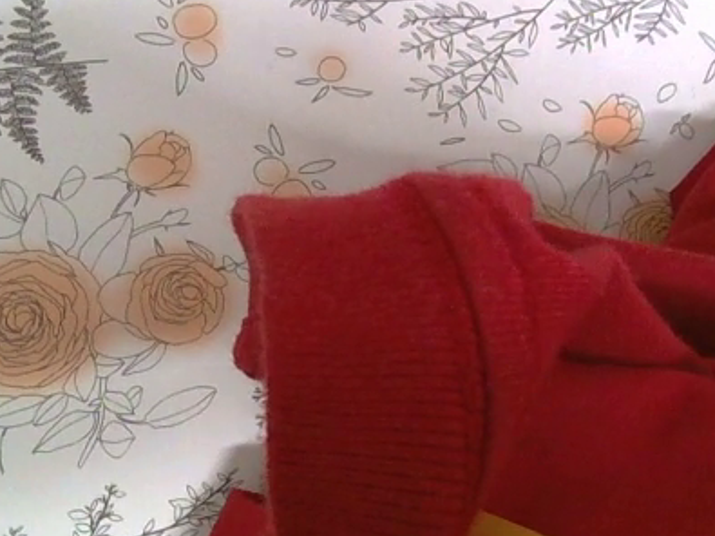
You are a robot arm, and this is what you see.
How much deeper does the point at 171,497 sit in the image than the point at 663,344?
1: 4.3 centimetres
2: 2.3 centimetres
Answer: 1
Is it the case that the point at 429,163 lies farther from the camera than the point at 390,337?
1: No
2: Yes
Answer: 2
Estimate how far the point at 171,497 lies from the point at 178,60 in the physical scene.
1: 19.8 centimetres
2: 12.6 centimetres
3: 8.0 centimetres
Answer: 2
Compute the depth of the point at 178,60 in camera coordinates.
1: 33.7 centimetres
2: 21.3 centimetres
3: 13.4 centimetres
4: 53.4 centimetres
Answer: 2
